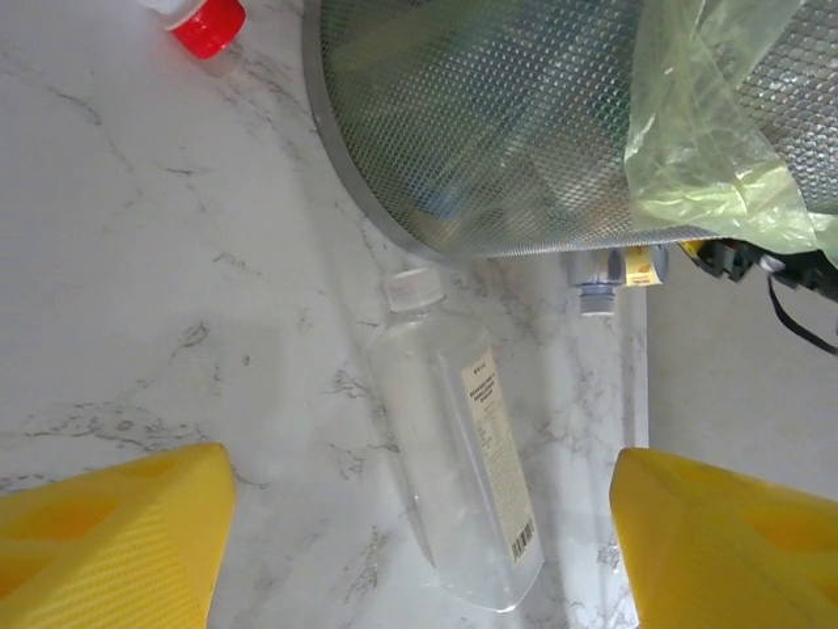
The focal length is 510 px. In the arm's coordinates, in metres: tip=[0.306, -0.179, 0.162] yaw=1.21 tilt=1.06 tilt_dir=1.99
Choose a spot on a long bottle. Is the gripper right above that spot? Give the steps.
Long bottle: pixel (432, 359)
Spot straight below the gripper: (105, 424)
Offset right in the picture ~ 0.142 m
Offset up in the picture ~ 0.029 m
Picture right, in the arm's axes = (cos(yaw), sin(yaw)) = (cos(1.21), sin(1.21)) = (0.353, 0.936)
Picture up, in the arm's axes = (-sin(yaw), cos(yaw)) = (-0.936, 0.353)
Move = offset right * picture right + offset up * picture up = 0.142 * (0.353, 0.936) + 0.029 * (-0.936, 0.353) = (0.023, 0.143) m
Goal = tip + move = (0.306, -0.179) + (0.023, 0.143) = (0.329, -0.036) m
Distance to move = sqrt(0.023**2 + 0.143**2) = 0.145 m
Lined up (within 0.02 m)? 0.145 >= 0.02, so no
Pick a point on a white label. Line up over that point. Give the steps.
White label: pixel (487, 406)
Spot straight below the gripper: (105, 424)
Offset right in the picture ~ 0.172 m
Offset up in the picture ~ 0.004 m
Picture right, in the arm's axes = (cos(yaw), sin(yaw)) = (cos(1.21), sin(1.21)) = (0.353, 0.936)
Picture up, in the arm's axes = (-sin(yaw), cos(yaw)) = (-0.936, 0.353)
Move = offset right * picture right + offset up * picture up = 0.172 * (0.353, 0.936) + 0.004 * (-0.936, 0.353) = (0.057, 0.162) m
Goal = tip + move = (0.306, -0.179) + (0.057, 0.162) = (0.363, -0.017) m
Distance to move = sqrt(0.057**2 + 0.162**2) = 0.172 m
Lined up before the move (within 0.02 m)? 0.172 >= 0.02, so no
